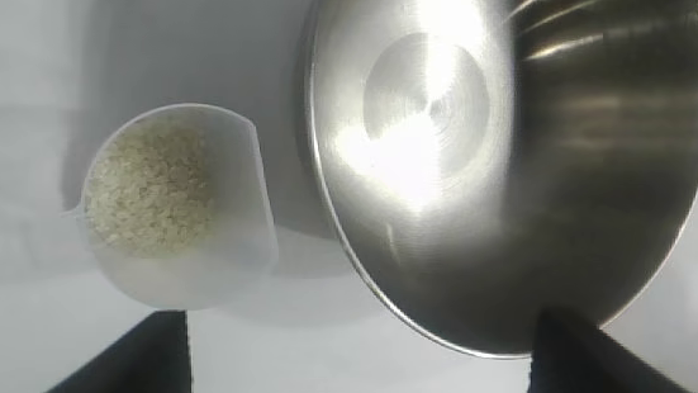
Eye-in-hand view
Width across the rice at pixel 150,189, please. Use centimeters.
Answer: 5.6
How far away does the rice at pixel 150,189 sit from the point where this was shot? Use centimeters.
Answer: 29.7
